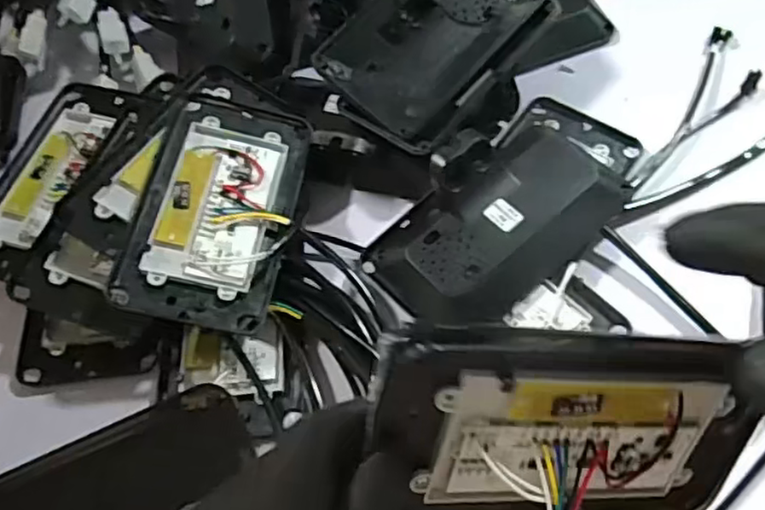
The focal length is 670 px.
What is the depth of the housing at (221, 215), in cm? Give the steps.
Endpoints: (244, 107), (182, 324)
Physical size ≈ 14.2 cm
Apparent size = sqrt((244 - 182)^2 + (324 - 107)^2) = 226 px
Depth = focal length * physical size / apparent size = 670 * 14.2 / 226 = 42.1 cm
